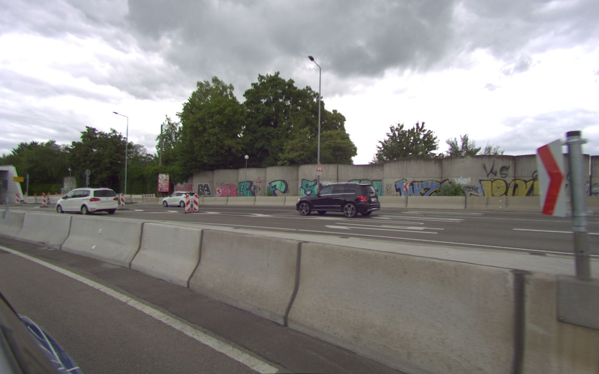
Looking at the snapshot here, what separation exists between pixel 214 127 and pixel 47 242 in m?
33.5

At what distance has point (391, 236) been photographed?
360 inches

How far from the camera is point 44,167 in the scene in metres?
65.6

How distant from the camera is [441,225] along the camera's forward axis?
1118 cm

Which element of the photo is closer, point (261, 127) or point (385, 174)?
point (385, 174)

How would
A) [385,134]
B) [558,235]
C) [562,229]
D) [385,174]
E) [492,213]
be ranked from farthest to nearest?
1. [385,134]
2. [385,174]
3. [492,213]
4. [562,229]
5. [558,235]

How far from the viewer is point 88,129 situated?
48331mm

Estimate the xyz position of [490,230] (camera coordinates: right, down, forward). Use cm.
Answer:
(604, 134, 961)

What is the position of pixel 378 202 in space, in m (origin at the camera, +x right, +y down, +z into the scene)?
(3.73, 0.73, 13.80)

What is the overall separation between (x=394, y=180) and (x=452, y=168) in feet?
14.4

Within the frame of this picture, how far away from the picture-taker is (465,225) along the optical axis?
11.3 m

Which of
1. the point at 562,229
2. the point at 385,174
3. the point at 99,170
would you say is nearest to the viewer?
the point at 562,229

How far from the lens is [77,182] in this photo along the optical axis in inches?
2006

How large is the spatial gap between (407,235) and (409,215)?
6.73 m

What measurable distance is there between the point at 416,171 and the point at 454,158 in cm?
288

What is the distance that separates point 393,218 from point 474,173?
12.0 m

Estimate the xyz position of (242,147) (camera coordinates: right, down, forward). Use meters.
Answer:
(-6.51, -4.64, 39.05)

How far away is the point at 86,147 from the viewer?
4694 cm

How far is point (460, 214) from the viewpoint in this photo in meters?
15.4

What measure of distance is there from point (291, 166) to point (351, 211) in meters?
19.4

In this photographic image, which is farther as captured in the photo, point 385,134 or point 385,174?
point 385,134

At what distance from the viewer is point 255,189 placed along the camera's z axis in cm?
3642

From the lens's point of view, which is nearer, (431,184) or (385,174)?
(431,184)
